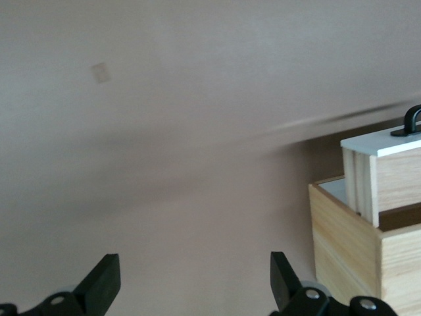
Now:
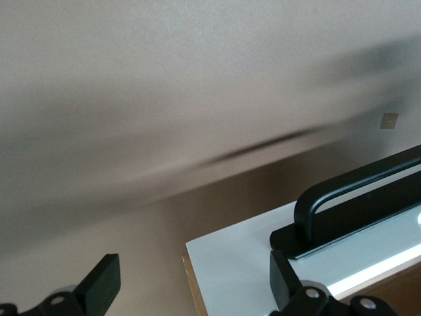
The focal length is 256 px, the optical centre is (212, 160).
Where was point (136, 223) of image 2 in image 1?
[288, 151]
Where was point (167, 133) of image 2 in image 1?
[315, 95]
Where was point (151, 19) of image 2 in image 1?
[317, 31]
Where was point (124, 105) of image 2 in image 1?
[295, 77]
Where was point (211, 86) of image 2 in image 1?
[343, 68]
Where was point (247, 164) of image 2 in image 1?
[358, 120]
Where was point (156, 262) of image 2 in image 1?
[294, 181]
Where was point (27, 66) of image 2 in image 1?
[256, 54]
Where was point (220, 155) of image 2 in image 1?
[343, 112]
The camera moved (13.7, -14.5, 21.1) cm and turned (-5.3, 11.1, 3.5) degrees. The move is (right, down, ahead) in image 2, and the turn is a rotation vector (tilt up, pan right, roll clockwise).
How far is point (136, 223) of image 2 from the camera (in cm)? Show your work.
Same point in image 1: (288, 151)
Lens distortion: small
With the camera's turn undone = (288, 151) rotated by (5.3, -11.1, -3.5) degrees = (235, 125)
Shift in x = 235 - 136 = 99 px
Pixels from centre = 235 - 212 = 23 px
Depth = (focal length * move right - pixels from centre * move ahead) / shift = (256 * 13.7 - 23 * 21.1) / 99 = (3507.2 - 485.3) / 99 = 3021.9 / 99 = 30.5 cm
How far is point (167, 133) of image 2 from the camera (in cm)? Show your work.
Same point in image 1: (315, 95)
Lens distortion: small
With the camera's turn undone = (315, 95) rotated by (5.3, -11.1, -3.5) degrees = (258, 69)
Shift in x = 258 - 167 = 91 px
Pixels from centre = 258 - 212 = 46 px
Depth = (focal length * move right - pixels from centre * move ahead) / shift = (256 * 13.7 - 46 * 21.1) / 91 = (3507.2 - 970.6) / 91 = 2536.6 / 91 = 27.9 cm
